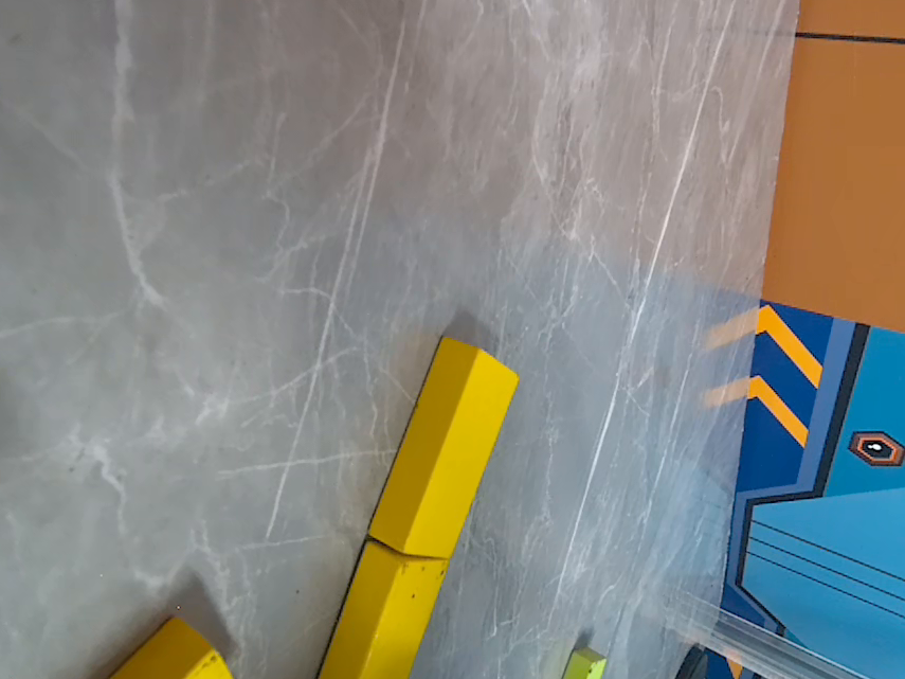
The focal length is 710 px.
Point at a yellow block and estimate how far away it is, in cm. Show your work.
Position in the image: (469, 388)
Edge pixels: (406, 554), (482, 352)
Size in pixels = sqrt((482 - 406)^2 + (554 - 352)^2) = 216 px
True size ≈ 6.0 cm
Depth = focal length * true size / size in pixels = 710 * 6.0 / 216 = 19.7 cm
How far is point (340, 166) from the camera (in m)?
0.158
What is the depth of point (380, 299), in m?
0.183
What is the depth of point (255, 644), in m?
0.185
